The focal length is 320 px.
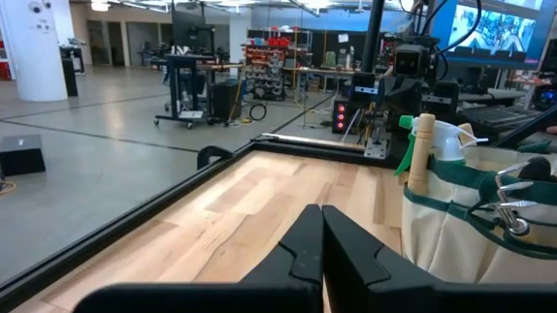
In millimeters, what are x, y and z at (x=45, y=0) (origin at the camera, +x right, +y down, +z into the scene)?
(-2580, -1729, 3612)

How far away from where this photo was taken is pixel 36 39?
3602 millimetres

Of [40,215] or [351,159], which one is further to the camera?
[40,215]

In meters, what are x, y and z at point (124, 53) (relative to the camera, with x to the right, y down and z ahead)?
(-2.116, -1.417, 4.441)

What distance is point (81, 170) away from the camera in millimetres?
2349

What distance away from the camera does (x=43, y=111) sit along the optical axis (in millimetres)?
3476

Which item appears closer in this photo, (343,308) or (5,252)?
(343,308)

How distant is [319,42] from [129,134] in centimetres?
238.0

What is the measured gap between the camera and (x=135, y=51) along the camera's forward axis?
441.3cm

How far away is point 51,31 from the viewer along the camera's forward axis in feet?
12.075

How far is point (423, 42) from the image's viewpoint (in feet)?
1.697

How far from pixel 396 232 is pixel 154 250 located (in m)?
0.275

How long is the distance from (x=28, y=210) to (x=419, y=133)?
7.426ft

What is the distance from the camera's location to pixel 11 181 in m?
2.168

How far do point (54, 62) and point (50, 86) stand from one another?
0.283m

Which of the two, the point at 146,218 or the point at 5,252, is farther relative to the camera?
the point at 5,252

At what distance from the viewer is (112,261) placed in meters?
0.315

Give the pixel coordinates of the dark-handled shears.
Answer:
[535,171]
